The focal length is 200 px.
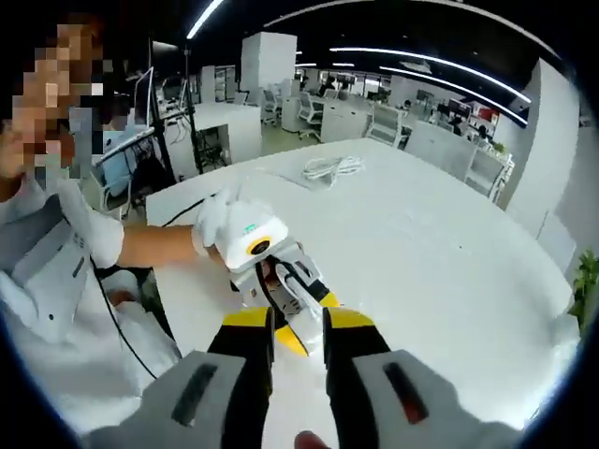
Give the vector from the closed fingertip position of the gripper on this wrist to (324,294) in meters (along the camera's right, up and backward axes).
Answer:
(0.019, -0.029, -0.096)

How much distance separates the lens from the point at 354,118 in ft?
8.217

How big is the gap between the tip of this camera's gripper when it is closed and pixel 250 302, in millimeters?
115

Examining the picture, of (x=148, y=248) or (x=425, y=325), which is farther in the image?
(x=148, y=248)

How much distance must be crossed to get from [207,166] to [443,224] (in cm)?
238.2

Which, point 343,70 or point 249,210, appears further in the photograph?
point 343,70

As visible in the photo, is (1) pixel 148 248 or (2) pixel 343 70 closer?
(1) pixel 148 248

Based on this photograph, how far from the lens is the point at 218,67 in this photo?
403.2 cm

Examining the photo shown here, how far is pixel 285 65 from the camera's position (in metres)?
3.772

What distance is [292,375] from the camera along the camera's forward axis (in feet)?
0.660

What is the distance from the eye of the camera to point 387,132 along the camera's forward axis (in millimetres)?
2199

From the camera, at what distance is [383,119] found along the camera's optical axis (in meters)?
2.178

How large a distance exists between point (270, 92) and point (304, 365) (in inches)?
184.80

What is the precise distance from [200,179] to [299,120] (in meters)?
3.404

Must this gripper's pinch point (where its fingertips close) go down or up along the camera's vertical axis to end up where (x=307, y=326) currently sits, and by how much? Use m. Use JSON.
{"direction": "down", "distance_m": 0.062}

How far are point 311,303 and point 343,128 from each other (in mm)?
3015

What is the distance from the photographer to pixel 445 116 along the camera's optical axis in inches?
131.07

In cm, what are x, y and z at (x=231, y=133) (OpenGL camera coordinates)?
(-72.0, 96.4, -188.1)

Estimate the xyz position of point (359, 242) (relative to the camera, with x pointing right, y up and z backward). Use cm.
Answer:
(12.6, -4.1, -39.5)

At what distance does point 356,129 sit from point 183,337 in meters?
2.975

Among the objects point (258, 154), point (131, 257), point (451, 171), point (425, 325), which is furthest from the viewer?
point (258, 154)

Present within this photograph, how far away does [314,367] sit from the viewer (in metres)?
0.211

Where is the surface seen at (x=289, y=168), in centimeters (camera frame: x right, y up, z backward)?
(-3.1, 18.4, -65.3)

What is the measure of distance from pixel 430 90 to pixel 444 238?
5.296m

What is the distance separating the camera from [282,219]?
443 mm

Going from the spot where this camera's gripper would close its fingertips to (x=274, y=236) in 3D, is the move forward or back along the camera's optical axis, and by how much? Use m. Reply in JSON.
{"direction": "forward", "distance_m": 0.075}

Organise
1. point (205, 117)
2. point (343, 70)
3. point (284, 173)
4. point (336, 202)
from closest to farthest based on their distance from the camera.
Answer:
point (336, 202) → point (284, 173) → point (205, 117) → point (343, 70)
